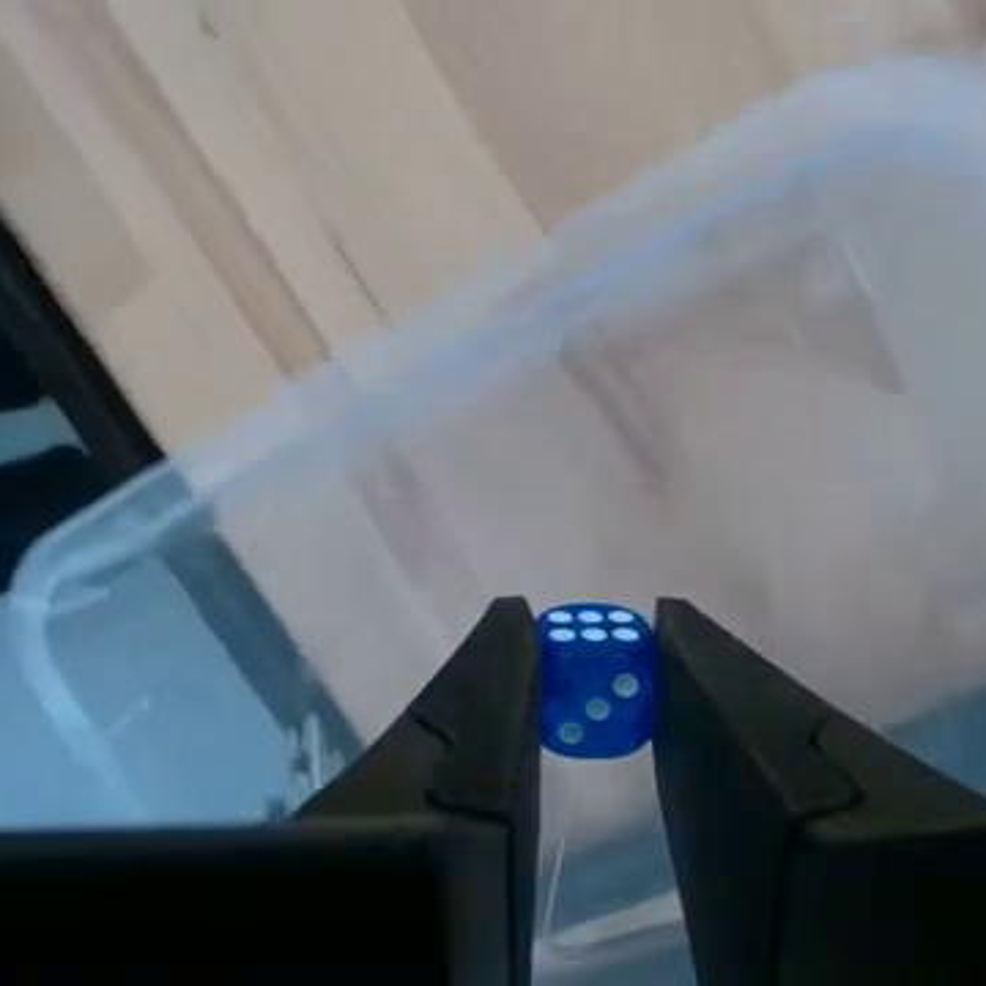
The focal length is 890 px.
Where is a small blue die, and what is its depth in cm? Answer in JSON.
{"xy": [595, 639], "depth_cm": 9.9}
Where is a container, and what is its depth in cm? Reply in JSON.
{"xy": [803, 409], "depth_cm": 30.4}
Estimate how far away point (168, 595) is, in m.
0.397
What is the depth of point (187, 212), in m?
0.345
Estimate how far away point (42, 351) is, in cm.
37.9
